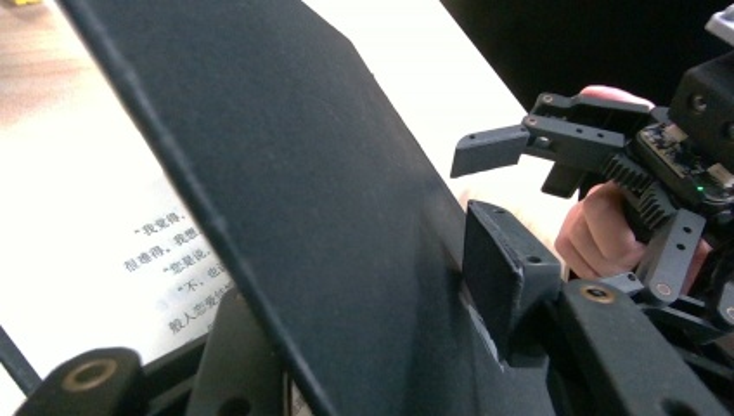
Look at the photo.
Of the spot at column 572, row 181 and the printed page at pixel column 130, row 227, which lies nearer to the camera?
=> printed page at pixel column 130, row 227
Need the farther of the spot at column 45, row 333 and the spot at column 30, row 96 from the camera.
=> spot at column 30, row 96
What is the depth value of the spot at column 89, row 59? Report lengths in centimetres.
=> 13.8
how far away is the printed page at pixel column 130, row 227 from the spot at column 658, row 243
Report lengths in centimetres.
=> 19.9
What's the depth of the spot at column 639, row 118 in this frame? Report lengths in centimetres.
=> 19.4
